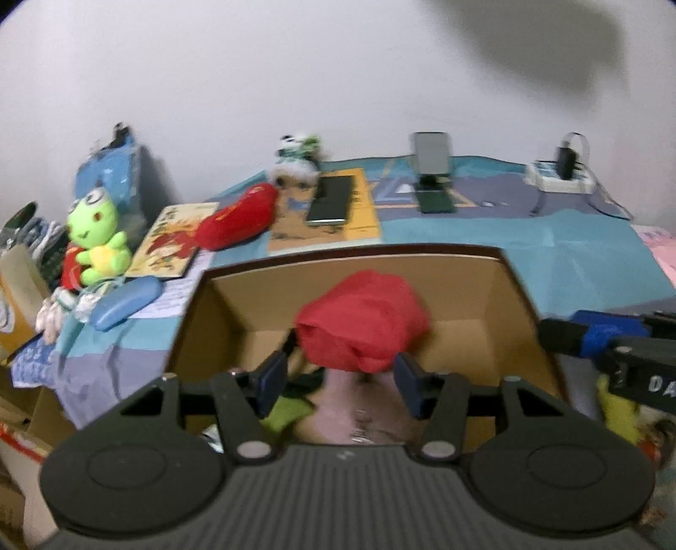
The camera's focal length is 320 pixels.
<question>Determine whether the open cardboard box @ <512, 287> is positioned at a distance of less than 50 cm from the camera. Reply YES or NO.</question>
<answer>YES</answer>
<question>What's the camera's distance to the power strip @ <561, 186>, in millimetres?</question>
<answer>524 mm</answer>
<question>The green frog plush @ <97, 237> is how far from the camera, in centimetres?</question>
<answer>43.6 cm</answer>
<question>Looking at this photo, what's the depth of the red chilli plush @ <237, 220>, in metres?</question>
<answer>0.489 m</answer>
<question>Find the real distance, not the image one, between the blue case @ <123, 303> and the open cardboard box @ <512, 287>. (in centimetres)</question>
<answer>53.6 cm</answer>
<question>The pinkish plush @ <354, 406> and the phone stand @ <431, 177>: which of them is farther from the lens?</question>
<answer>the phone stand</answer>
